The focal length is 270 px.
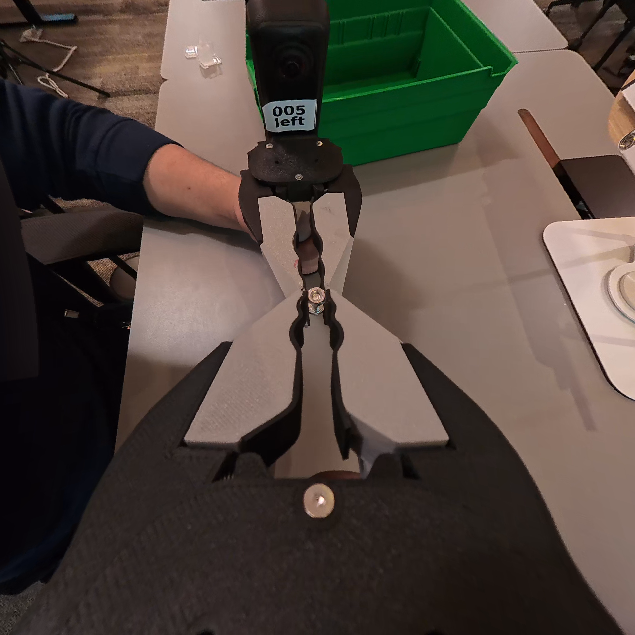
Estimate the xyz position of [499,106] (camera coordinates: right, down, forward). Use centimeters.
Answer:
(30.1, -34.9, 44.0)

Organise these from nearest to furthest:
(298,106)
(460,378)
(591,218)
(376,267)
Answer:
1. (298,106)
2. (460,378)
3. (376,267)
4. (591,218)

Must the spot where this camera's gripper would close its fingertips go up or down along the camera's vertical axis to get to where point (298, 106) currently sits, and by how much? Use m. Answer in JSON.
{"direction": "up", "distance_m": 0.136}

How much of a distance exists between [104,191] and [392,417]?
416 millimetres

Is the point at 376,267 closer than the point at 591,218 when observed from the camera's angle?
Yes

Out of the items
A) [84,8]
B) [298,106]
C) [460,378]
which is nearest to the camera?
[298,106]

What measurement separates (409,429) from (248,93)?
57.7 cm

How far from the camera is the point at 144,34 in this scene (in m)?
1.877

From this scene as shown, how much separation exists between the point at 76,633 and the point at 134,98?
237.8 centimetres

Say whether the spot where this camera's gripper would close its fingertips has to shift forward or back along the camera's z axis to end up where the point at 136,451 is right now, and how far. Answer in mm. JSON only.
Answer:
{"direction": "back", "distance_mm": 91}

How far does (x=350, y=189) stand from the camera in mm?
203

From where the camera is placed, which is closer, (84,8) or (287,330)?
(287,330)

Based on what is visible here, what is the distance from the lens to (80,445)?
0.974ft

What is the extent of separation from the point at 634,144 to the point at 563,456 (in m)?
0.282

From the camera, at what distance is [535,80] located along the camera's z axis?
464 mm

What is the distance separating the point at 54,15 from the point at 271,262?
3281 mm

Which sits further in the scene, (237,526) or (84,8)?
(84,8)

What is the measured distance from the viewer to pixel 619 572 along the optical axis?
222 millimetres

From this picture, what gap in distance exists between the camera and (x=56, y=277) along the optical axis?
0.327 metres

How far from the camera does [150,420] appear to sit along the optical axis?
68mm

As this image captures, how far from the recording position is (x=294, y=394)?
2.98 inches

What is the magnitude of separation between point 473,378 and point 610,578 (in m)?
0.182

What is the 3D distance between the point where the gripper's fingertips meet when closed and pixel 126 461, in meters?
0.112

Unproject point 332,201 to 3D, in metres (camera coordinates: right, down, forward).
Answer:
(0.011, -0.086, 0.197)

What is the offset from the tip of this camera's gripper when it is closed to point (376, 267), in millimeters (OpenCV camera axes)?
(73, -48, 177)

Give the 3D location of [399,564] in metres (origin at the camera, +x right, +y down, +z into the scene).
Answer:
(0.013, 0.039, 0.042)

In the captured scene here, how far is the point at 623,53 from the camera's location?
1.793 meters
